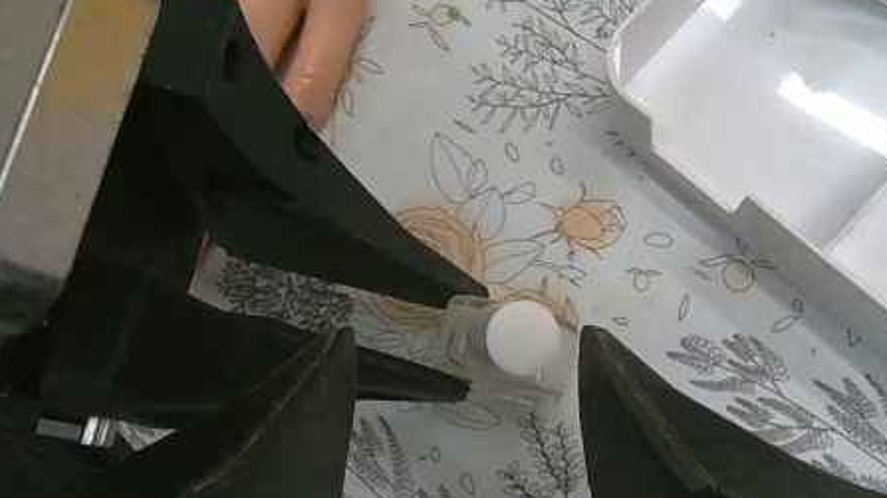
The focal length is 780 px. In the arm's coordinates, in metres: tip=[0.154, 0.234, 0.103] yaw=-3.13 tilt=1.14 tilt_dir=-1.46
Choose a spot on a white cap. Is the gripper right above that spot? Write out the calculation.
White cap: at (522, 332)
Spot straight below the gripper: (506, 371)
Error right in the image ≈ 0.009 m
Error up in the image ≈ 0.005 m
Image right, in the arm's axes = (cos(yaw), sin(yaw)) = (cos(-3.13), sin(-3.13)) = (-1.000, -0.012)
Image up, in the arm's axes = (-sin(yaw), cos(yaw)) = (0.012, -1.000)
Move = error right * image right + error up * image up = 0.009 * (-1.000, -0.012) + 0.005 * (0.012, -1.000) = (-0.009, -0.005) m
Goal = tip + move = (0.154, 0.234) + (-0.009, -0.005) = (0.145, 0.229) m
Length of the move = sqrt((-0.009)^2 + (-0.005)^2) = 0.010 m
Lined up (within 0.02 m)? 0.010 < 0.02, so yes
